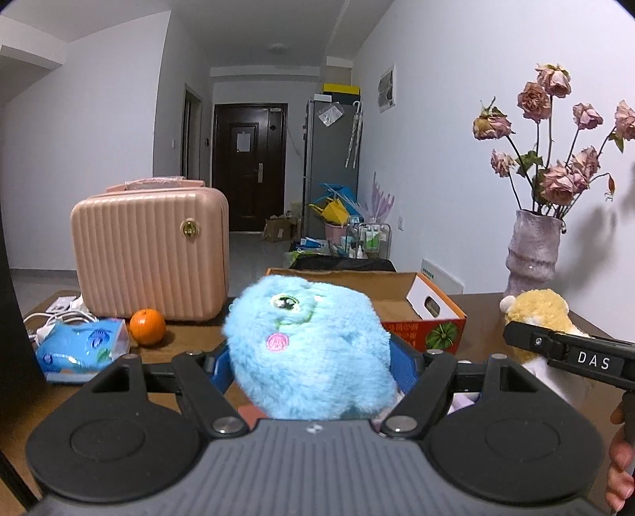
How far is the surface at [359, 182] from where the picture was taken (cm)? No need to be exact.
roughly 297 centimetres
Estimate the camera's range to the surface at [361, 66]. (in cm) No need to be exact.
roughly 268 centimetres
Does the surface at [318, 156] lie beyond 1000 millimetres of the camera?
yep
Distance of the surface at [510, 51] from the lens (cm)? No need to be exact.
roughly 70 centimetres
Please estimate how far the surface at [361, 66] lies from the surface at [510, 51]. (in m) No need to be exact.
roughly 2.42 metres
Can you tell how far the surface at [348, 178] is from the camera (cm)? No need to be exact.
roughly 300 centimetres
